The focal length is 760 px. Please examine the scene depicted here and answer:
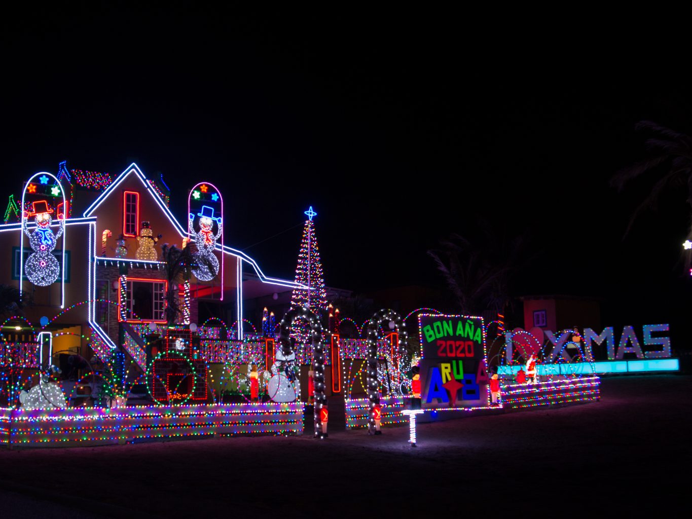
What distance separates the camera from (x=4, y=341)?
66.4 ft

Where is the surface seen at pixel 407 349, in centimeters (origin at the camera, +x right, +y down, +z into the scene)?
(209, 306, 2588)

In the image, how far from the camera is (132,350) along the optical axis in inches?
965

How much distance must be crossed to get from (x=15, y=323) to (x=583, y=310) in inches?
1212

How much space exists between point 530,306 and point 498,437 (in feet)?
96.7

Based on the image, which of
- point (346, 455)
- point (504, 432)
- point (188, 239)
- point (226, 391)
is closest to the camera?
point (346, 455)

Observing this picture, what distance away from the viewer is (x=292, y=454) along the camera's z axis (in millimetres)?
12709

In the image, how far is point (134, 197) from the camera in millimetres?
27659

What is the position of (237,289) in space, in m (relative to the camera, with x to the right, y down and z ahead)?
(-4.14, 1.15, 28.87)

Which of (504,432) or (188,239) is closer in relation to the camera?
(504,432)

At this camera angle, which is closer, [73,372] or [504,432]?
[504,432]

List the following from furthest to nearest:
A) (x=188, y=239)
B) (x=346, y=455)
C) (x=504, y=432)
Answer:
(x=188, y=239)
(x=504, y=432)
(x=346, y=455)

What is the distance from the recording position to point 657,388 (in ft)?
81.2

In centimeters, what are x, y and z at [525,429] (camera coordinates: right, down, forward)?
(384, 363, 1624)

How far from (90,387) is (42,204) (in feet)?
26.7

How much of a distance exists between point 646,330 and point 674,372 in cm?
198

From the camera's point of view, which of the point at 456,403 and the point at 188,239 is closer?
the point at 456,403

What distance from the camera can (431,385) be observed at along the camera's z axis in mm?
16909

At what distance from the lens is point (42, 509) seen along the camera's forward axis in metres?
8.21

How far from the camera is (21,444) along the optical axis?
42.7 ft

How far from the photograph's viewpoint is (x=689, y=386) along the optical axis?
977 inches

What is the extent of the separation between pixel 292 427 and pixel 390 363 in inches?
317

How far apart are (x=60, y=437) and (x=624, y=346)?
82.6 feet
